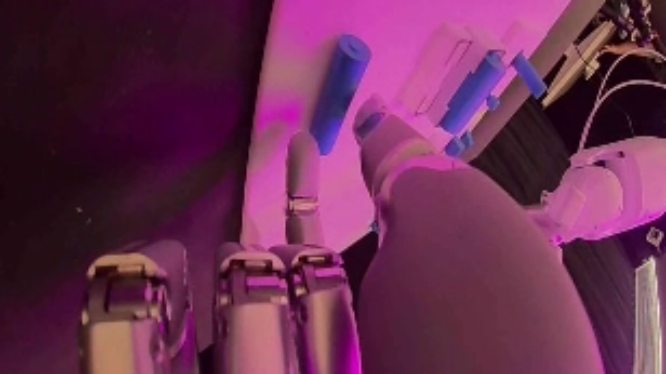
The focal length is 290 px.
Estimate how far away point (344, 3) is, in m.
0.10
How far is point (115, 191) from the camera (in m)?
0.09
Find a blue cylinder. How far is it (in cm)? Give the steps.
Location: (476, 85)
Endpoints: (445, 128), (500, 56)
Apparent size = sqrt((500 - 445)^2 + (128 - 56)^2) = 91 px
Real size: about 6.0 cm
Depth = focal length * real size / apparent size = 290 * 6.0 / 91 = 19.1 cm
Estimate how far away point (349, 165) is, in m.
0.20
